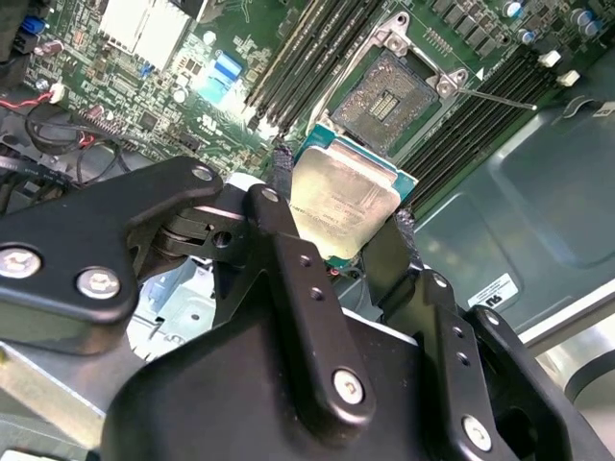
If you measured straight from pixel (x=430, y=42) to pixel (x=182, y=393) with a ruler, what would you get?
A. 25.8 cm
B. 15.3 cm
A
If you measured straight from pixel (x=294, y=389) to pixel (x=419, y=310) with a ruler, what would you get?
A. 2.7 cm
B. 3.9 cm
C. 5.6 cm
C
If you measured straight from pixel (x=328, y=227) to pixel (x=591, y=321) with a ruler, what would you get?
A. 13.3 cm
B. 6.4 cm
A
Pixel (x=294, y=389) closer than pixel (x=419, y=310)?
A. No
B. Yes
B
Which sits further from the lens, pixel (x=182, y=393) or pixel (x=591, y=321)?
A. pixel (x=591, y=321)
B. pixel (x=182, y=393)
A
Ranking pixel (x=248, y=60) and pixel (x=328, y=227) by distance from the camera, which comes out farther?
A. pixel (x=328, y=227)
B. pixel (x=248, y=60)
B
